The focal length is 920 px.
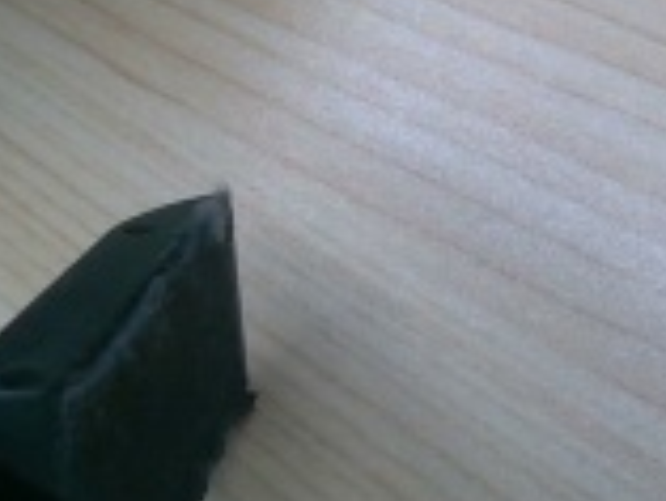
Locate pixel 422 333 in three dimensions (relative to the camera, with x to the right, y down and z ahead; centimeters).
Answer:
(1.0, 0.9, 10.6)

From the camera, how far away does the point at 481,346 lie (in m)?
0.104

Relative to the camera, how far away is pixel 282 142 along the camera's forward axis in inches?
4.72

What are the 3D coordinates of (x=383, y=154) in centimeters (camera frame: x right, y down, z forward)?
(0.7, -1.2, 11.7)

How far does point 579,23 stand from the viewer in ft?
0.397

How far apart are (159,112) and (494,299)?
51mm

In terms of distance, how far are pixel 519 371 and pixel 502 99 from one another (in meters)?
0.037

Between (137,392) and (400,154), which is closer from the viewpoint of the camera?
(137,392)

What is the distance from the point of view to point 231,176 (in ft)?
0.389

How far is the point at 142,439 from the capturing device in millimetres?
73

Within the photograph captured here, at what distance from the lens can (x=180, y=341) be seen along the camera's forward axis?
0.078 meters

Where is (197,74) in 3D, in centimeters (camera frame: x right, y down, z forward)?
(-1.7, -2.4, 12.6)

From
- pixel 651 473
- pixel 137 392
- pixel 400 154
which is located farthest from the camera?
pixel 400 154

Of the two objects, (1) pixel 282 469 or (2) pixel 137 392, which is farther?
(1) pixel 282 469

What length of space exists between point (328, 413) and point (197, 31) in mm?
57

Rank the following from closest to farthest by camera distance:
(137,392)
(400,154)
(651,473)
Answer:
(137,392) → (651,473) → (400,154)

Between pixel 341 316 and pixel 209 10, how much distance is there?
5.0 cm

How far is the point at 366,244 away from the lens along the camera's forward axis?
11.2 cm

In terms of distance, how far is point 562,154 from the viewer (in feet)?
0.370

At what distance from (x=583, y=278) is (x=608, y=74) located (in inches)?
1.17

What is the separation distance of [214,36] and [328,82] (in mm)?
18

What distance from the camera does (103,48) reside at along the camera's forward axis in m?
0.130
